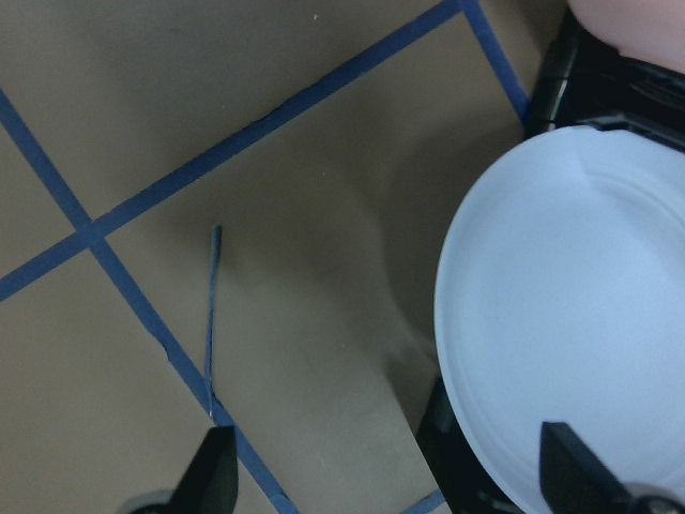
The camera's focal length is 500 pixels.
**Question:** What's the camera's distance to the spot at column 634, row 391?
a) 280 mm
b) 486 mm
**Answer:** a

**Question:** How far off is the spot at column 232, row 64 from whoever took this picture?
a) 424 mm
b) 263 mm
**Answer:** b

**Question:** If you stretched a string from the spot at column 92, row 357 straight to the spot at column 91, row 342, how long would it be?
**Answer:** 9 mm

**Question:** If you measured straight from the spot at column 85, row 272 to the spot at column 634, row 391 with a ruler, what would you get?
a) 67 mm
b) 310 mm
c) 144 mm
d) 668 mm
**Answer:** b

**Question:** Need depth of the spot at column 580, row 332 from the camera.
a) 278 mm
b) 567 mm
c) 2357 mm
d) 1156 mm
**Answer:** a

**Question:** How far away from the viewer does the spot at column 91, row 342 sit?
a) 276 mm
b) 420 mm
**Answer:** a

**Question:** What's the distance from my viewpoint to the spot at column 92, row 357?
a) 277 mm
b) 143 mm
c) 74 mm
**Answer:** a

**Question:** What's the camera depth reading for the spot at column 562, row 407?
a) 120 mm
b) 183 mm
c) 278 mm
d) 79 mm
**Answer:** c

